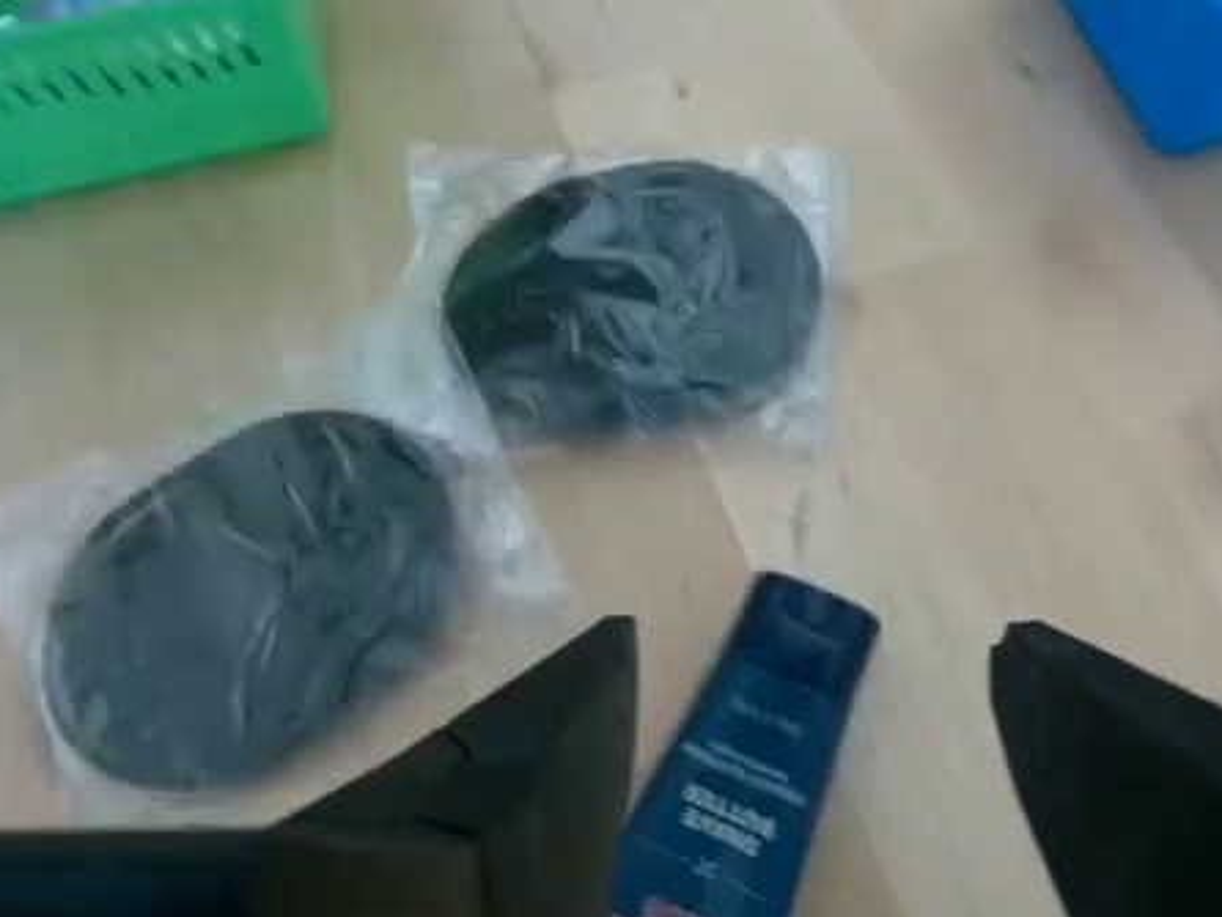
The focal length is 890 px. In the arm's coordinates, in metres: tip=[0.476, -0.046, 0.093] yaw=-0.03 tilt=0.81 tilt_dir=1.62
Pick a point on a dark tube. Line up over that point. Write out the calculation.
Dark tube: at (734, 792)
Spot straight below the gripper: (811, 751)
Error right in the picture ~ -0.015 m
Error up in the picture ~ -0.007 m
Picture right, in the arm's axes = (cos(yaw), sin(yaw)) = (cos(-0.03), sin(-0.03)) = (1.000, -0.030)
Picture up, in the arm's axes = (-sin(yaw), cos(yaw)) = (0.030, 1.000)
Move = error right * picture right + error up * picture up = -0.015 * (1.000, -0.030) + (-0.007) * (0.030, 1.000) = (-0.015, -0.007) m
New position = tip + move = (0.476, -0.046) + (-0.015, -0.007) = (0.461, -0.053) m
Length of the move = sqrt((-0.015)**2 + (-0.007)**2) = 0.017 m
Lined up already (within 0.02 m)? 0.017 < 0.02, so yes
